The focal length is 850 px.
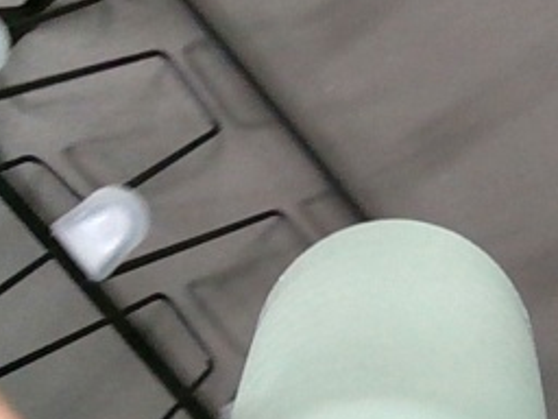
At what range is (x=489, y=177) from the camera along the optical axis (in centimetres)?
36.9

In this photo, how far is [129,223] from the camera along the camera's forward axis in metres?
0.24

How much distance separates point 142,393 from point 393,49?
0.21 meters

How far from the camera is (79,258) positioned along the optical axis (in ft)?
0.82

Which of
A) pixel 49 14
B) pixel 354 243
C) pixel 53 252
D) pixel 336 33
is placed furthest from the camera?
pixel 53 252

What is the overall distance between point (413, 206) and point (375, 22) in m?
0.08

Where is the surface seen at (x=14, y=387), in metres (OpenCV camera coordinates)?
(-0.132, 0.090, 0.460)

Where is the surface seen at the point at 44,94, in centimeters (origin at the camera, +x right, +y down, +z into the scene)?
(-10.7, -5.4, 41.5)

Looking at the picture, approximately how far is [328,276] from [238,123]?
21.4 centimetres

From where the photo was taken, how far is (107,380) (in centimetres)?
44.6

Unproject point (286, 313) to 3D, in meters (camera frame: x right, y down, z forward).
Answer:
(0.002, 0.022, 0.182)

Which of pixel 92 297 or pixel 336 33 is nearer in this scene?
pixel 336 33

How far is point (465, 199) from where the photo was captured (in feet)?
1.23

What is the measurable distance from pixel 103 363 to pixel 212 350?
58mm

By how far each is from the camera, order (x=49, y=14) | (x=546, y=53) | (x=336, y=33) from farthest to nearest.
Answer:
(x=49, y=14) > (x=336, y=33) > (x=546, y=53)

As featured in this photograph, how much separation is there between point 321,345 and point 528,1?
0.793 ft

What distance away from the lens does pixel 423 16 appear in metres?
0.36

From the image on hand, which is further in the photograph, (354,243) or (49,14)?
(49,14)

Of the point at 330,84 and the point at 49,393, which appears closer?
the point at 330,84

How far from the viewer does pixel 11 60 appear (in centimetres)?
41.5

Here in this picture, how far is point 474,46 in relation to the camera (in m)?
0.36

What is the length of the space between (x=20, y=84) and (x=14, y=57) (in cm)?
1.2

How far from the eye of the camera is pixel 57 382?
0.45 meters
